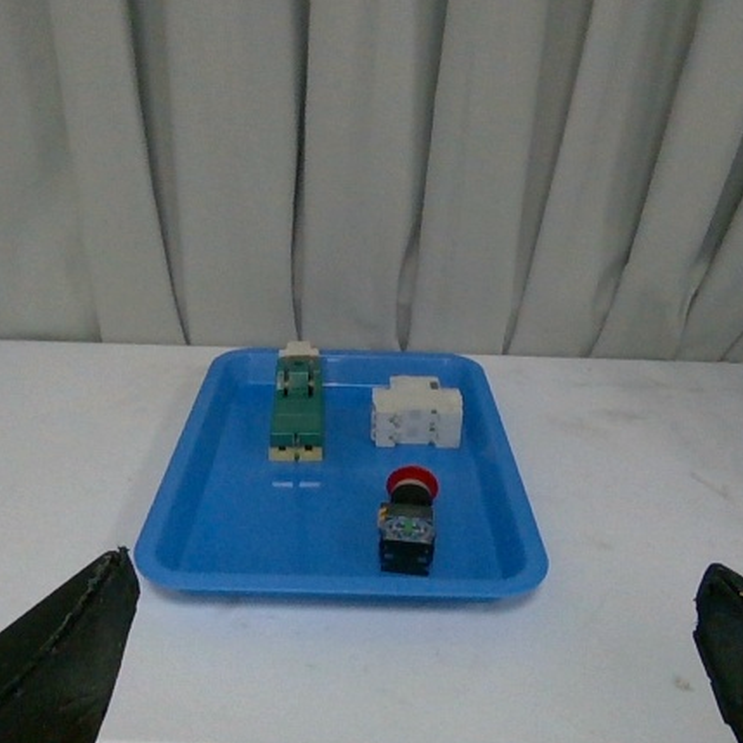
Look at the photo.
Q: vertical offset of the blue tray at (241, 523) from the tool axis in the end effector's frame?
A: 254 mm down
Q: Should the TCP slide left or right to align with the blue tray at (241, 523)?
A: Left
